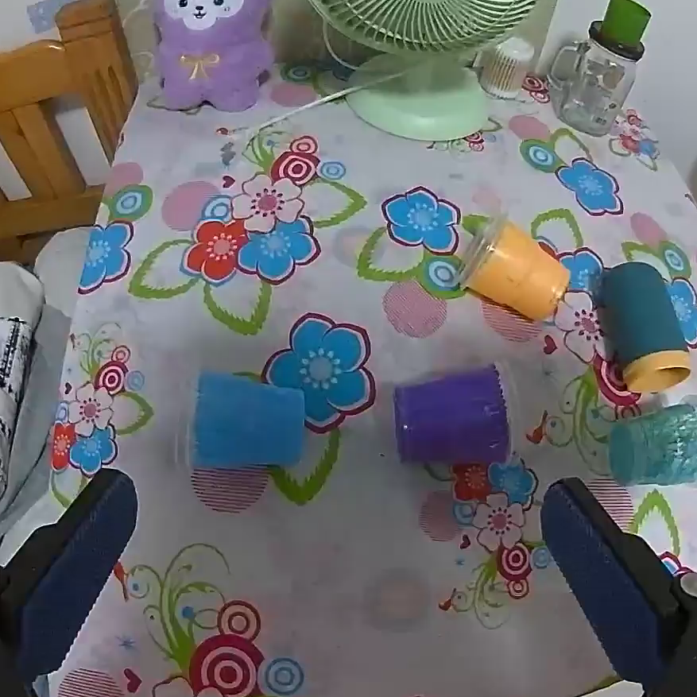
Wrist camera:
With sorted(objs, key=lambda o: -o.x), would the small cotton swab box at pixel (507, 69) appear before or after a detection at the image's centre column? Before
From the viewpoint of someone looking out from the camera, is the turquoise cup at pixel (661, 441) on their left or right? Right
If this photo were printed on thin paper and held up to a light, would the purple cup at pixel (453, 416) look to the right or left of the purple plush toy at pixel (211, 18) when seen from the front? Right
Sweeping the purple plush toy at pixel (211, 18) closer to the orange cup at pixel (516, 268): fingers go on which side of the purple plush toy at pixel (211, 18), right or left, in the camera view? Left
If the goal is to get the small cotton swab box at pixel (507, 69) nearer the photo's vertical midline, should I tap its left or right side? Right
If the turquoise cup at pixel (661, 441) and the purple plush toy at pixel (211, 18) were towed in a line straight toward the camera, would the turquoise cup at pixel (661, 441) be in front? Yes
